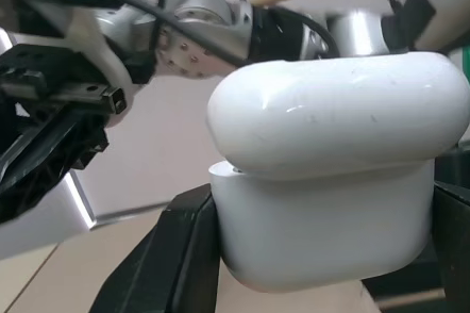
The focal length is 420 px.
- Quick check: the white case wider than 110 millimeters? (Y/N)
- N
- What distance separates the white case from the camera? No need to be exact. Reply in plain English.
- The camera is separated from the white case by 77 millimeters.
